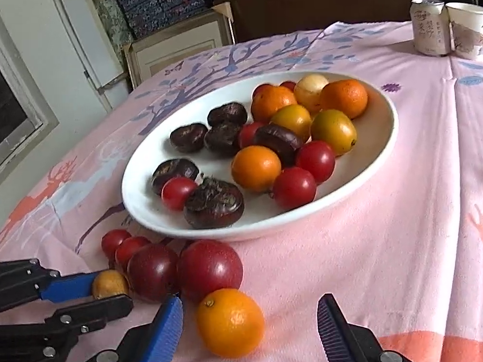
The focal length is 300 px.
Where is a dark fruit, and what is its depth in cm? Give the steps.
Pixel: (215, 205)
Edge pixels: (184, 203), (243, 203)
Apparent size = 243 − 184 = 59 px
Physical size ≈ 4.3 cm
Depth = focal length × physical size / apparent size = 300 × 4.3 / 59 = 21.9 cm
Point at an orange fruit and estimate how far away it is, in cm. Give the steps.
Pixel: (231, 322)
Edge pixels: (219, 289), (242, 357)
Apparent size = √((242 − 219)² + (357 − 289)²) = 72 px
Physical size ≈ 3.7 cm
Depth = focal length × physical size / apparent size = 300 × 3.7 / 72 = 15.4 cm
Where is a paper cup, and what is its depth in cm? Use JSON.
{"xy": [470, 20], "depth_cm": 26.7}
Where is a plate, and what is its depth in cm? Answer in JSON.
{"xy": [377, 124], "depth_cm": 22.7}
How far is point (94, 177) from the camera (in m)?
0.385
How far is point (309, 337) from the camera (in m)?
0.151
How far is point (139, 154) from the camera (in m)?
0.298
